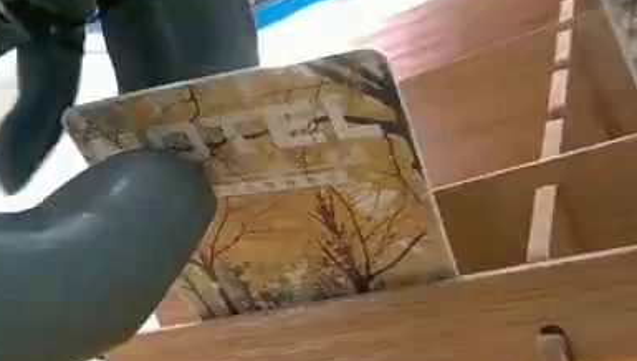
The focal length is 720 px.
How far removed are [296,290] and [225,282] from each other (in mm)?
14

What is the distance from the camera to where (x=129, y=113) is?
11.2 cm

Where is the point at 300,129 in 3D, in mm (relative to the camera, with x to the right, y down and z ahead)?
(-3, -8, 107)

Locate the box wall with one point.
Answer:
(533, 308)

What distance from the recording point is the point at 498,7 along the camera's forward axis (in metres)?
0.256

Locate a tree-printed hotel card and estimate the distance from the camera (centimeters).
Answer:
(310, 201), 11.6 centimeters

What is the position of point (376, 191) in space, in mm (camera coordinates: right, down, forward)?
(8, 2, 112)

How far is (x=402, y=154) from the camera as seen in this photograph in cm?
10.7

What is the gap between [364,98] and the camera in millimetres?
102

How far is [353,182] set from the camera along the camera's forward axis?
11.2 cm

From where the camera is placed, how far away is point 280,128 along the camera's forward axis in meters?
0.107

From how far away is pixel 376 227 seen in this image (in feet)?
0.382

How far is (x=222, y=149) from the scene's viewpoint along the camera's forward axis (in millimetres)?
112
